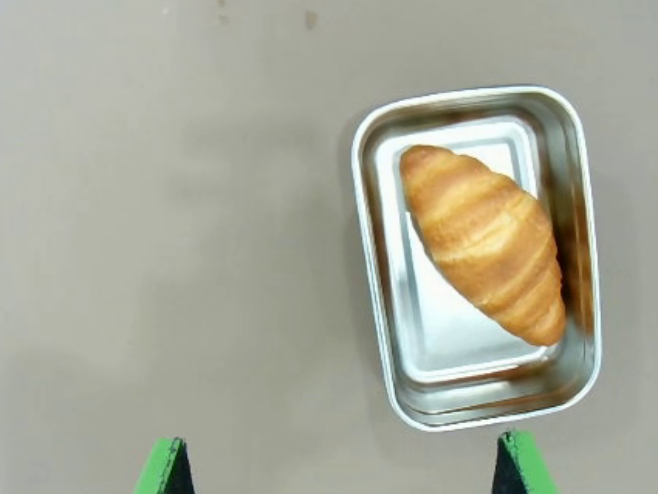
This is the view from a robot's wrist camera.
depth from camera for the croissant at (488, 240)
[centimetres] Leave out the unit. 29.5
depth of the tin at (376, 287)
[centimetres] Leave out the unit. 31.4
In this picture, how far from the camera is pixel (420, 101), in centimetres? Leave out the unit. 28.9
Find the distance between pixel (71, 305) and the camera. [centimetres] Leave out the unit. 36.5
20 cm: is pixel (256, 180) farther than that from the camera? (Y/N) Y
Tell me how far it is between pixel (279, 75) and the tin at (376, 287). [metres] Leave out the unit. 0.144
